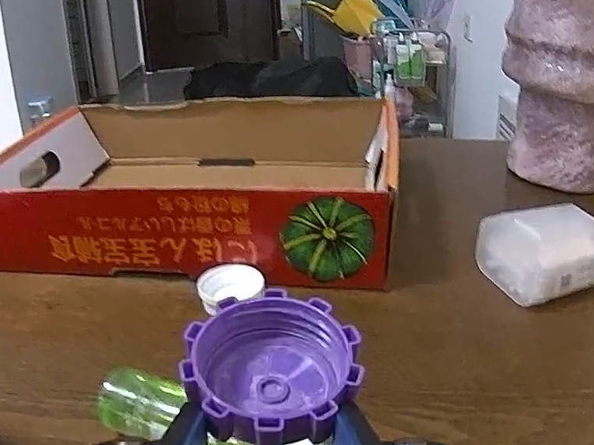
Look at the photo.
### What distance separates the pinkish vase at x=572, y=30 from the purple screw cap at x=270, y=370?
That's roughly 43.7 cm.

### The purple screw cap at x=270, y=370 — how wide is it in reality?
I'd say 4.7 cm.

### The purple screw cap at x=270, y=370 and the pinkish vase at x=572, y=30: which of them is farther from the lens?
My answer is the pinkish vase.

